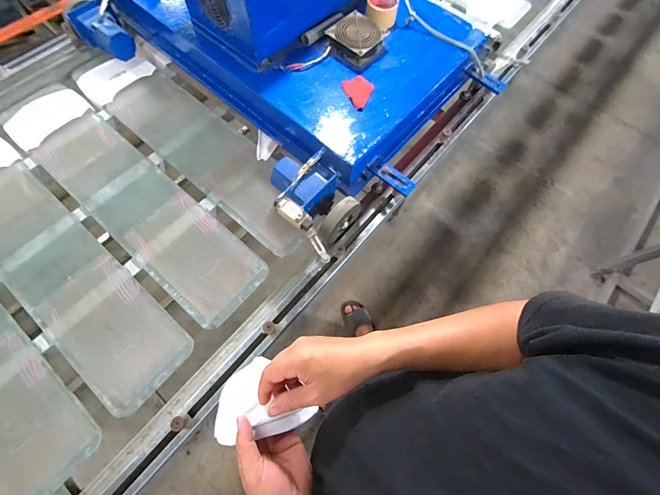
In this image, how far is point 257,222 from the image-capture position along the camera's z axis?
770mm

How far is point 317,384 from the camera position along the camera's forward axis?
1.125 ft

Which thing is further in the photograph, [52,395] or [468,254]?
[468,254]

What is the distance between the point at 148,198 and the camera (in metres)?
0.793

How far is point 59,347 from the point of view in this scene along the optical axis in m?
0.648

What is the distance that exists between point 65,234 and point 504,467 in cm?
95.2

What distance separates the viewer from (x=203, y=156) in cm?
84.8

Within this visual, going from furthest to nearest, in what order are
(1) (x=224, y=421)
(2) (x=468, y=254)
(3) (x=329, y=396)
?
(2) (x=468, y=254), (1) (x=224, y=421), (3) (x=329, y=396)

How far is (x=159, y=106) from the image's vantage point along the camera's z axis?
0.917 metres

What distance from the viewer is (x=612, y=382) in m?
0.186

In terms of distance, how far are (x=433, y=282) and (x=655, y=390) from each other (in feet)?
4.815

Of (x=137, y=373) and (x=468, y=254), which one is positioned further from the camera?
(x=468, y=254)

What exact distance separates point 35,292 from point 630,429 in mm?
963

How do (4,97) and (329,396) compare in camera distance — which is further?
(4,97)

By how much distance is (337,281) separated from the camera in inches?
62.81

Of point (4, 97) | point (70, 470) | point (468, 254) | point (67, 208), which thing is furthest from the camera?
point (468, 254)

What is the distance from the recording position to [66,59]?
0.965 metres

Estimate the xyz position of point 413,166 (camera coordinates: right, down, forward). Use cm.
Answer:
(22.8, -22.1, 82.8)

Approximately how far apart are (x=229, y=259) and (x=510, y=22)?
1346 mm

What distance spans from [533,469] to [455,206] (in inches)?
69.49

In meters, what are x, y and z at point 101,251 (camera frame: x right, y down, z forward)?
(-0.555, 0.009, 0.734)

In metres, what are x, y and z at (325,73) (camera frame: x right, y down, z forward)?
(-0.012, -0.439, 0.765)

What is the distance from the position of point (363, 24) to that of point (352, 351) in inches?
32.30
